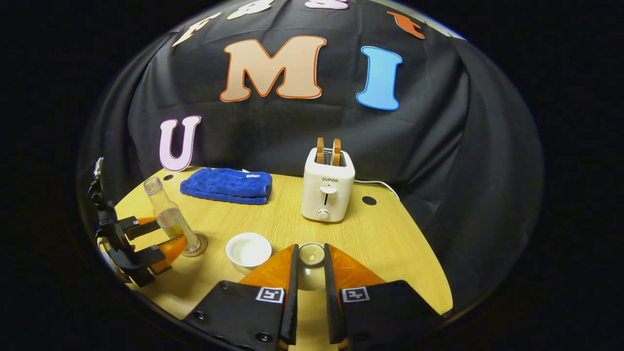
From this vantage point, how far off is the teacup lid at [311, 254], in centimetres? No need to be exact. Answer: 13
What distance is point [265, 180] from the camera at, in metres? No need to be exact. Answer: 0.53
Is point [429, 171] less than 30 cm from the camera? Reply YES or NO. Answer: NO.
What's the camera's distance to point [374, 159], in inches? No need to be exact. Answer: 22
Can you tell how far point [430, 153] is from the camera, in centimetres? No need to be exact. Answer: 50
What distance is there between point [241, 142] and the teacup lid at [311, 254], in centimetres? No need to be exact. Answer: 58
